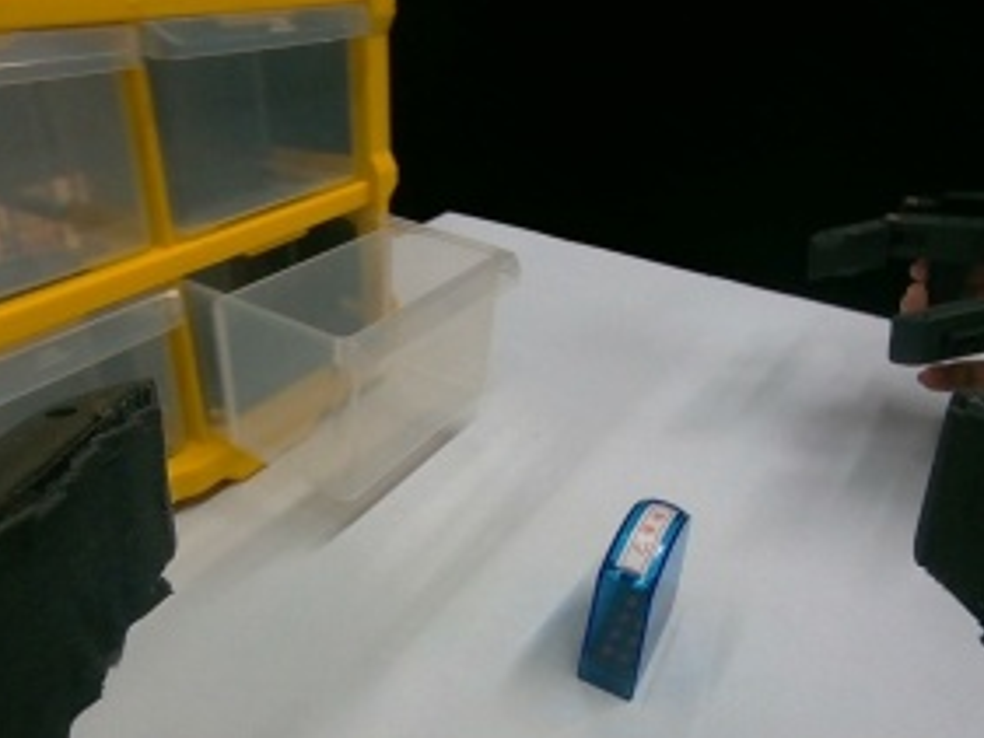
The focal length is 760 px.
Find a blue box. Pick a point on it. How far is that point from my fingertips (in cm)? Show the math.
Where the fingertips would meet: pixel (537, 435), depth ≈ 11.4 cm
Blue box: pixel (635, 596), depth ≈ 24.9 cm
Forward = object depth - fingertip depth = 24.9 - 11.4 = 13.5 cm
Right of the fingertips ≈ 4.4 cm
Down from the fingertips ≈ 6.2 cm
Total distance = √(forward² + right² + down²) = √(13.5² + 4.4² + 6.2²) = 15.5 cm
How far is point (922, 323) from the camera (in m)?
0.307
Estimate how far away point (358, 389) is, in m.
0.294
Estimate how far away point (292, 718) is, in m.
0.262
